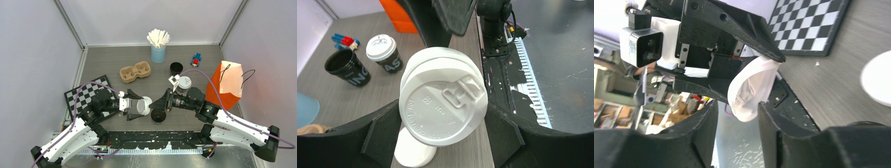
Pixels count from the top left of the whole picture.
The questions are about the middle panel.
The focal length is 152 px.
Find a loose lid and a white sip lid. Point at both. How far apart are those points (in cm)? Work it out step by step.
Loose lid: at (413, 153), depth ~ 32.5 cm
White sip lid: at (444, 105), depth ~ 12.3 cm
Gap across the image ~ 14.8 cm
Depth gap = 32.5 - 12.3 = 20.2 cm
Straight-line distance = sqrt(gap across the image**2 + depth gap**2) = sqrt(14.8**2 + 20.2**2) = 25.0 cm
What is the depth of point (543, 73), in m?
0.399
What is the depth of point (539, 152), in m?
0.062
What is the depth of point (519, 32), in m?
0.490
